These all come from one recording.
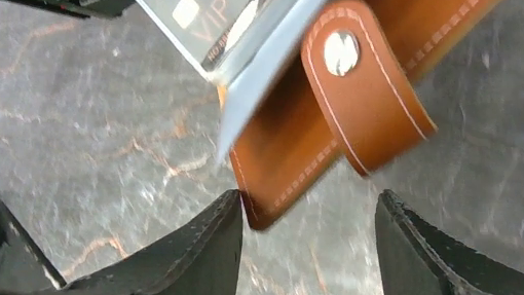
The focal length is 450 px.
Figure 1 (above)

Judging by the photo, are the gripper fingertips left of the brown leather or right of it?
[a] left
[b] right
a
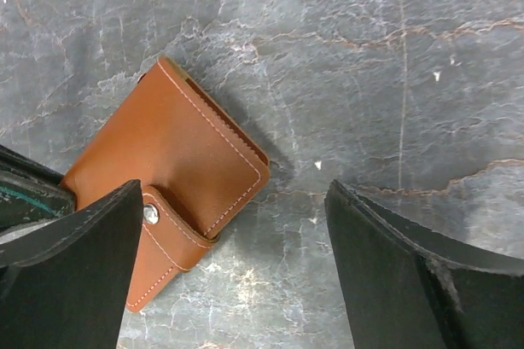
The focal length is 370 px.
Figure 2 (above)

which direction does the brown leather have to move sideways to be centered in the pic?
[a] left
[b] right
b
